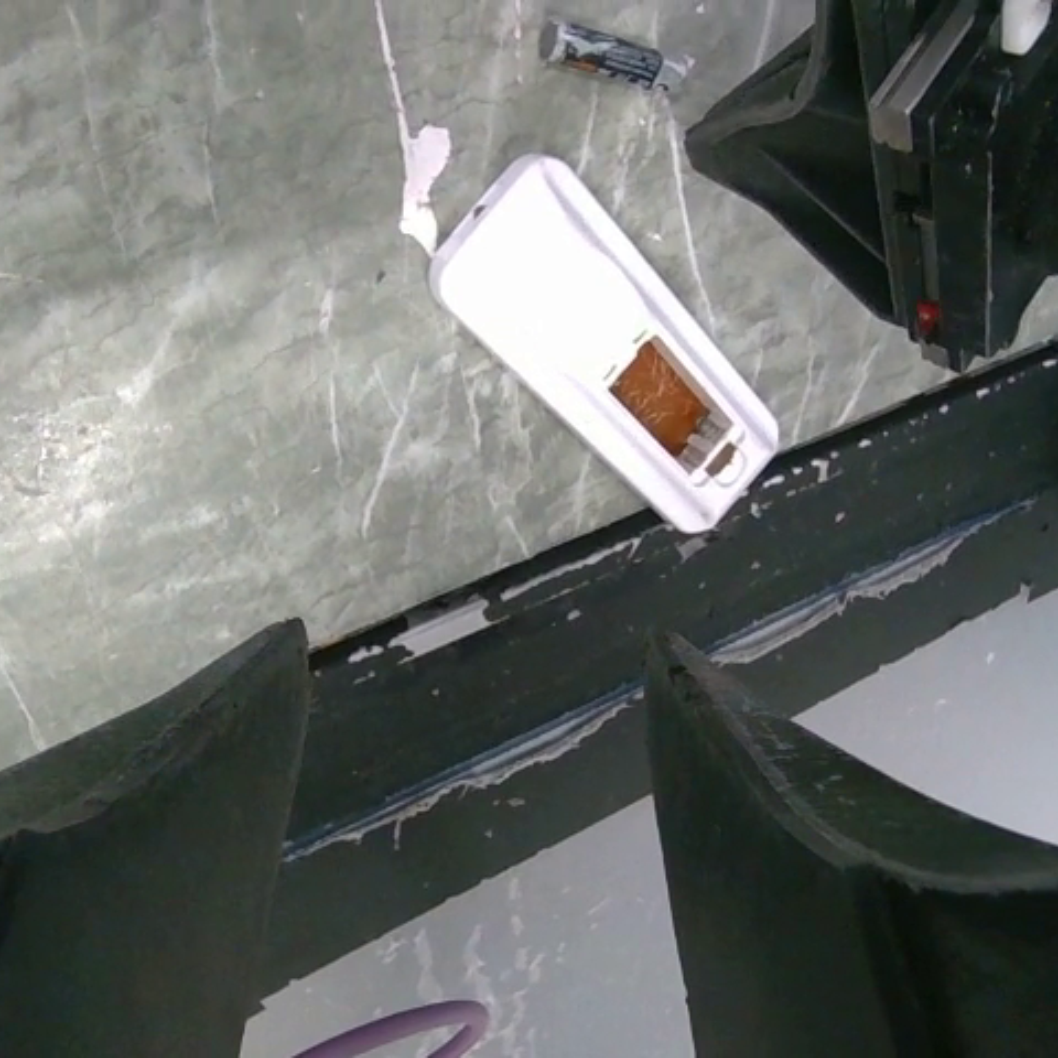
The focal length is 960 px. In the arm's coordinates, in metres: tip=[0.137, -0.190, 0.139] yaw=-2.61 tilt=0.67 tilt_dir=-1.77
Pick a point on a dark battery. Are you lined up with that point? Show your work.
Dark battery: at (583, 49)
Where the gripper would land if lowered vertically: (266, 424)
Offset right in the picture ≈ 0.089 m
Offset up in the picture ≈ 0.094 m
Picture right, in the arm's axes = (cos(yaw), sin(yaw)) = (cos(-2.61), sin(-2.61)) = (-0.862, -0.507)
Picture up, in the arm's axes = (-sin(yaw), cos(yaw)) = (0.507, -0.862)
Move = offset right × picture right + offset up × picture up = 0.089 × (-0.862, -0.507) + 0.094 × (0.507, -0.862) = (-0.029, -0.126) m
Goal = tip + move = (0.137, -0.190) + (-0.029, -0.126) = (0.108, -0.316) m
Distance to move = √((-0.029)² + (-0.126)²) = 0.129 m
Lined up (within 0.02 m)? 0.129 ≥ 0.02, so no
